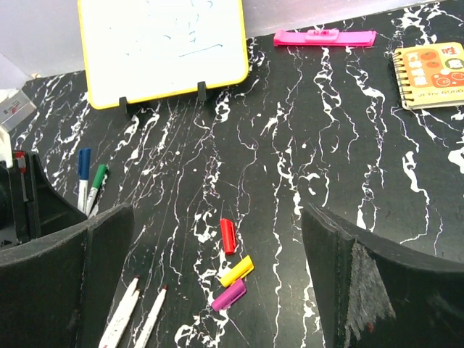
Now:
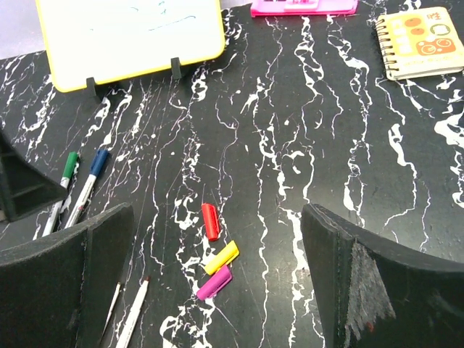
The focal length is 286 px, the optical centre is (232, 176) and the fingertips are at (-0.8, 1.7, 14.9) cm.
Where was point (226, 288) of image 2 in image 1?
[240, 300]
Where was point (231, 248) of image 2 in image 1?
[246, 262]
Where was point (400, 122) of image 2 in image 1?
[414, 149]
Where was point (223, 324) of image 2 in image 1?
[236, 336]
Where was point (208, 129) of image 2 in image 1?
[229, 149]
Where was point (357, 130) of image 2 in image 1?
[372, 156]
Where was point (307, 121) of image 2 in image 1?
[324, 145]
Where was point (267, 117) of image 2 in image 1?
[285, 139]
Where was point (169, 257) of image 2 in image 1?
[187, 268]
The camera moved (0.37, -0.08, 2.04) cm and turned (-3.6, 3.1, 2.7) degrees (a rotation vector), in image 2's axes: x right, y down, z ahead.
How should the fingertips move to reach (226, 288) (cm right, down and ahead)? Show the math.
In image 1: (240, 300)
Lens distortion: small
With the camera's turn undone = (240, 300) rotated by (3.6, -3.1, -2.7) degrees = (230, 279)
Disparity in y = 279 − 288 = -9 px, too small to triangulate
Depth ≈ 29.0 cm
Right of the camera = (x − centre x) × depth / focal length = (226 − 232) × 29.0 / 286 = -0.6 cm
Down from the camera = (y − centre y) × depth / focal length = (288 − 176) × 29.0 / 286 = 11.4 cm
From the fingertips = (right, down, depth) − fingertips = (-0.6, 11.4, 29.0) − (-0.8, 1.7, 14.9) = (0.2, 9.7, 14.1) cm
Between the fingers? no
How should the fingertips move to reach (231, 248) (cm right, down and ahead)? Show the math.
In image 1: (246, 262)
Lens distortion: small
With the camera's turn undone = (246, 262) rotated by (3.6, -3.1, -2.7) degrees = (234, 242)
Disparity in y = 242 − 248 = -6 px, too small to triangulate
Depth ≈ 29.5 cm
Right of the camera = (x − centre x) × depth / focal length = (231 − 232) × 29.5 / 286 = -0.1 cm
Down from the camera = (y − centre y) × depth / focal length = (248 − 176) × 29.5 / 286 = 7.4 cm
From the fingertips = (right, down, depth) − fingertips = (-0.1, 7.4, 29.5) − (-0.8, 1.7, 14.9) = (0.7, 5.7, 14.6) cm
Between the fingers? no
